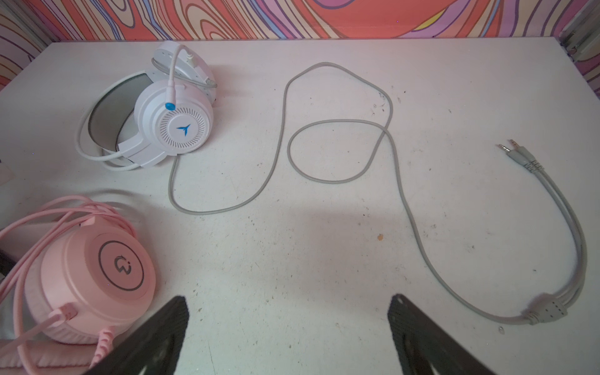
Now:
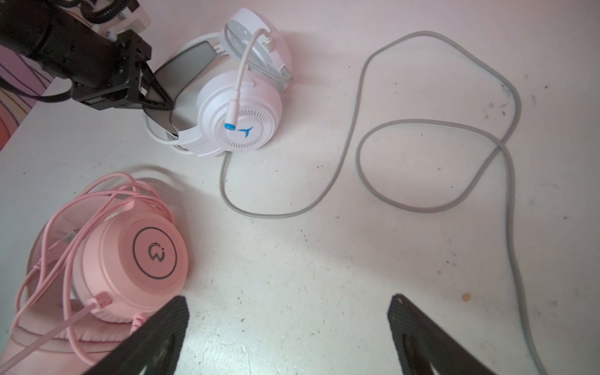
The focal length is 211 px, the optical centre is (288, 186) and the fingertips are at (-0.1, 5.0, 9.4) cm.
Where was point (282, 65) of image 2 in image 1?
[207, 77]
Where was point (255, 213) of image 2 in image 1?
[205, 211]
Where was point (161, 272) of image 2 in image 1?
[130, 284]
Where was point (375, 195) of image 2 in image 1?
[305, 177]
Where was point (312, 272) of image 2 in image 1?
[261, 249]
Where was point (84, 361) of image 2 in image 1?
out of view
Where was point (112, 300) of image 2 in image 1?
[78, 312]
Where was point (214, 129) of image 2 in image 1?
[154, 128]
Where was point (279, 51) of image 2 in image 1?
[202, 68]
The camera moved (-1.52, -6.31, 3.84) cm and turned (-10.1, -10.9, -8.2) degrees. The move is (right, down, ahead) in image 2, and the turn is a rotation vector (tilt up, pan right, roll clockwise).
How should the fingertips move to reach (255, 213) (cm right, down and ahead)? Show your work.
In image 1: (205, 211)
Lens distortion: small
With the camera's turn undone = (205, 211) rotated by (10.1, 10.9, 8.2) degrees = (249, 165)
Parallax in y = 165 − 213 = -48 px
Pixels from centre = 165 − 186 = -21 px
Depth = (focal length × move down − pixels from centre × move ahead) / parallax = (211 × (-6.31) − (-21) × 3.84) / (-48) = (-1331.41 − (-80.64)) / (-48) = -1250.77 / (-48) = 26.1 cm
Right of the camera ≈ -4.0 cm
Down from the camera ≈ 3.1 cm
Offset = (right, down, depth) − fingertips = (-4.0, 3.1, 26.1) − (-0.1, 5.0, 9.4) = (-3.9, -1.9, 16.7) cm
If I closed now, would that point be between the fingertips? no
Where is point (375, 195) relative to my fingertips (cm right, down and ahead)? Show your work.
In image 1: (305, 177)
Lens distortion: small
With the camera's turn undone = (305, 177) rotated by (10.1, 10.9, 8.2) degrees = (351, 144)
Parallax in y = 144 − 195 = -51 px
Pixels from centre = 144 − 186 = -42 px
Depth = (focal length × move down − pixels from centre × move ahead) / parallax = (211 × (-6.31) − (-42) × 3.84) / (-51) = (-1331.41 − (-161.28)) / (-51) = -1170.13 / (-51) = 22.9 cm
Right of the camera = (x − centre x) × depth / focal length = (375 − 288) × 22.9 / 211 = 9.4 cm
Down from the camera = (y − centre y) × depth / focal length = (195 − 186) × 22.9 / 211 = 1.0 cm
Offset = (right, down, depth) − fingertips = (9.4, 1.0, 22.9) − (-0.1, 5.0, 9.4) = (9.5, -4.0, 13.5) cm
If I closed now, would that point be between the fingertips? no
